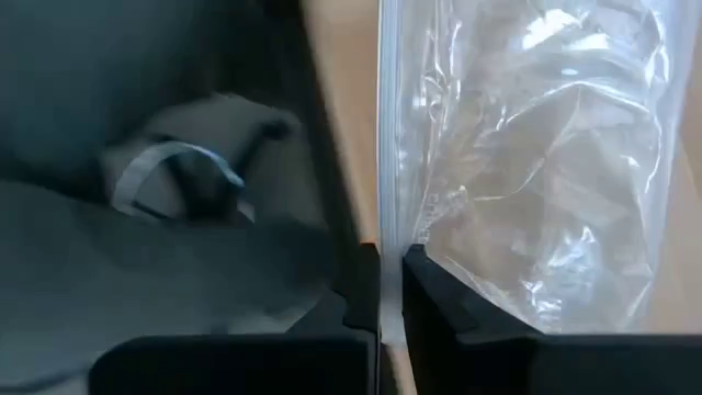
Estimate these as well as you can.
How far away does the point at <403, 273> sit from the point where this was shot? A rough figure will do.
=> About 4 in.
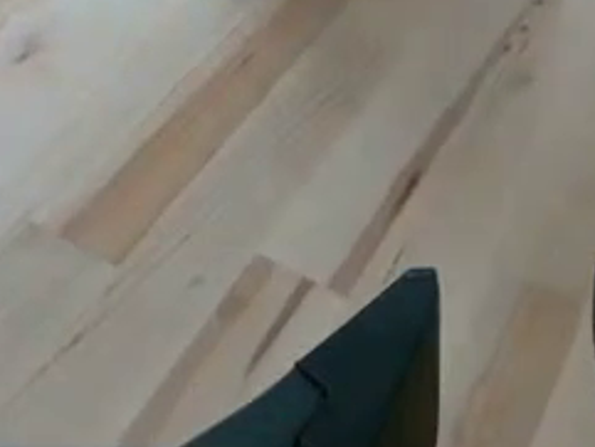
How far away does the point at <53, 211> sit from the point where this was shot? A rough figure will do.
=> About 14 in.
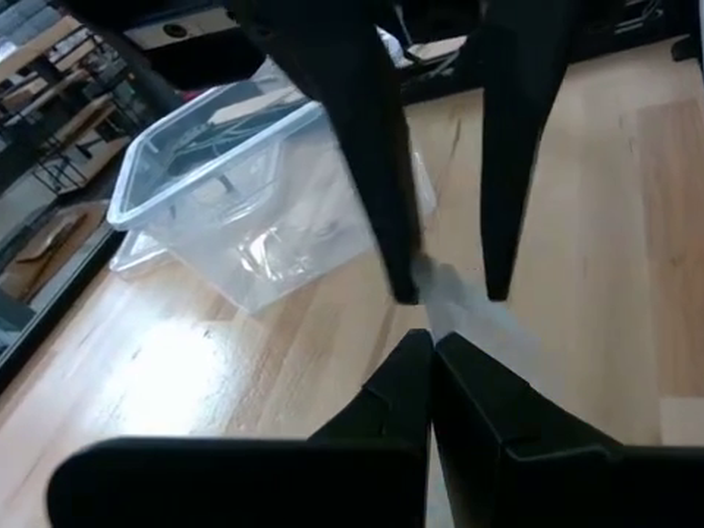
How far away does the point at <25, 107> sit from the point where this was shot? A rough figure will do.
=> About 99 in.
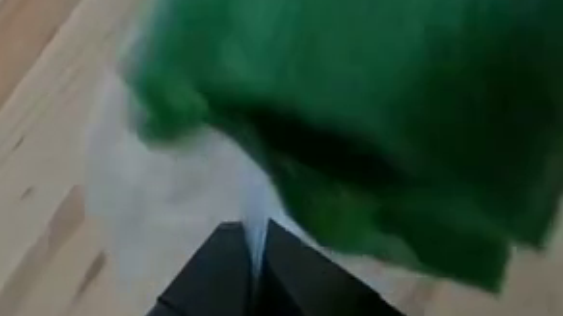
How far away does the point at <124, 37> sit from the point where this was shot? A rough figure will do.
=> About 10 in.
